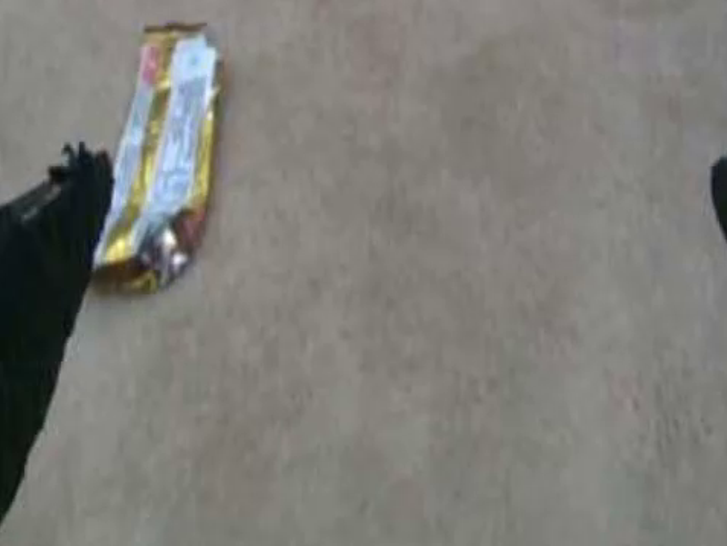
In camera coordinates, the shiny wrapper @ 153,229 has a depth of 452 millimetres.
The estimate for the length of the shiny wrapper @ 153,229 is 181 millimetres.
